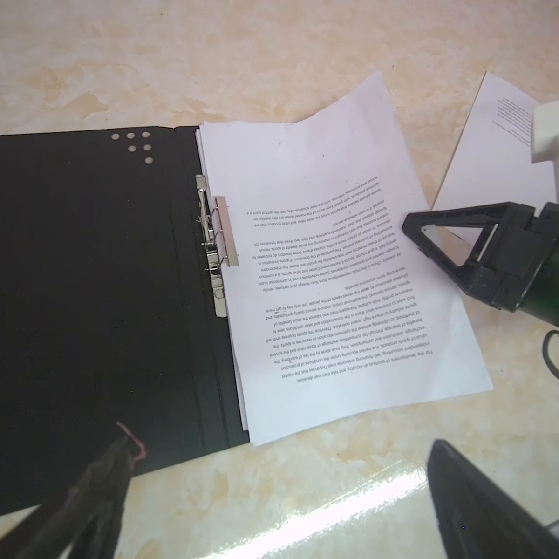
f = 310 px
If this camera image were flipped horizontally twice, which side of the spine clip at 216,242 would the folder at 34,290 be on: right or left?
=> left
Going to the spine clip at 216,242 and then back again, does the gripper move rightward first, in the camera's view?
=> no
